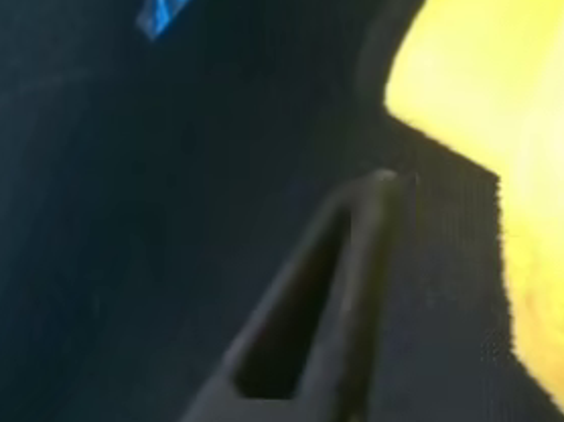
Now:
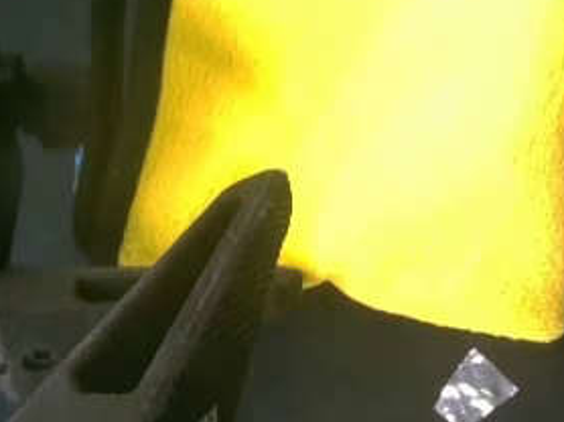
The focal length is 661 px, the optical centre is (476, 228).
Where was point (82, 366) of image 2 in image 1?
on the gripper
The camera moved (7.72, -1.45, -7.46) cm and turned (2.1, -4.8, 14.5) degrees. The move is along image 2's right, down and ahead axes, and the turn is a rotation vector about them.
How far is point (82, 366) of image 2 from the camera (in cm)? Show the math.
Match in image 1: it moves with the camera, so can't triangulate
Estimated depth ≈ 8.0 cm
